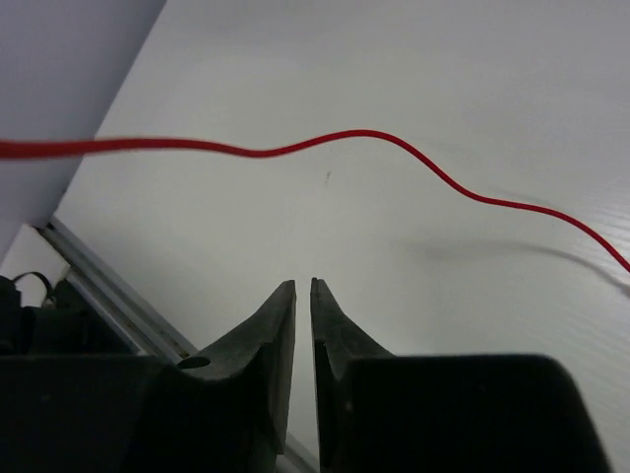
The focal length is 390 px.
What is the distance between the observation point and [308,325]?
0.976 ft

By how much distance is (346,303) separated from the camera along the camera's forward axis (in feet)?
0.38

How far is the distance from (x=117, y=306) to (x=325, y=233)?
267 mm

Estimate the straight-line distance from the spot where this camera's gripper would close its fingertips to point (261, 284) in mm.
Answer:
189

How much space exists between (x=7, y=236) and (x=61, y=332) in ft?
1.00

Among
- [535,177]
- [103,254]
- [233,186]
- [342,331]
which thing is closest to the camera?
[342,331]

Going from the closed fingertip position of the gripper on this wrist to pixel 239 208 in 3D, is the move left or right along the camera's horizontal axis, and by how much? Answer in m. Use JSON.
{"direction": "left", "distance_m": 0.069}

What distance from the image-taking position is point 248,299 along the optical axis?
0.34 meters

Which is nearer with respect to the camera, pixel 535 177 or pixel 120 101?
pixel 535 177

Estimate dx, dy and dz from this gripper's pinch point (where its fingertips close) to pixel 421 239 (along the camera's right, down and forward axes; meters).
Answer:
(0.078, -0.019, 0.122)

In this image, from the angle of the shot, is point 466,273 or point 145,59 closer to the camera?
point 466,273

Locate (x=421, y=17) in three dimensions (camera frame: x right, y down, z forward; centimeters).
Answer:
(8.9, -18.8, 32.7)

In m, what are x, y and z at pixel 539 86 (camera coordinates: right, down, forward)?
(0.150, -0.103, 0.259)

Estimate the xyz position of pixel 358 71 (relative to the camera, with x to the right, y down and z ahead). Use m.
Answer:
(0.037, -0.150, 0.346)

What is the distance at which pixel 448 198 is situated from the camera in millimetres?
269

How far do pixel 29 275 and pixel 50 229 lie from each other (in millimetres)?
73

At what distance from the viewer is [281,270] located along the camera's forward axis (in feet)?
1.07

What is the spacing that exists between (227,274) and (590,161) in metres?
0.29

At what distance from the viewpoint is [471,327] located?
23.8 centimetres

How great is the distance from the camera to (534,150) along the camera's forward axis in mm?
249

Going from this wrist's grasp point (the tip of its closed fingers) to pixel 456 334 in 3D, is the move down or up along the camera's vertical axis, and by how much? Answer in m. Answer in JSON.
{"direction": "down", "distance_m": 0.040}

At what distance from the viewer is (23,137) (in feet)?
1.86

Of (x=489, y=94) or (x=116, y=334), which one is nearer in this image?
(x=489, y=94)

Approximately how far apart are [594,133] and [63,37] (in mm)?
670

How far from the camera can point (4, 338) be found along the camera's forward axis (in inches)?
13.41

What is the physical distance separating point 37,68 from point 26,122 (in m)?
0.08

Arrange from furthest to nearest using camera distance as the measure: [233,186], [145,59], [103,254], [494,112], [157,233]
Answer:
[145,59] > [103,254] > [157,233] > [233,186] > [494,112]
